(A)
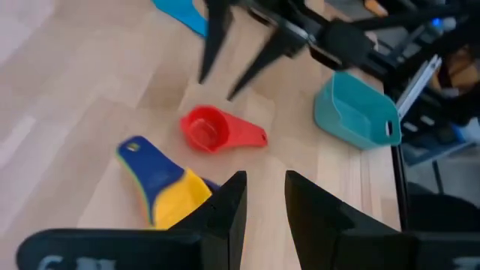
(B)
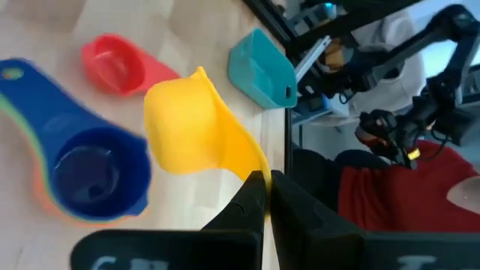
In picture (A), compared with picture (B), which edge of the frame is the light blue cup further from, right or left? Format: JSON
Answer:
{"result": "left"}
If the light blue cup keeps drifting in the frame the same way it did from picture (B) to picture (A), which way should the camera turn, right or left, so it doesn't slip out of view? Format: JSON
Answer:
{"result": "right"}
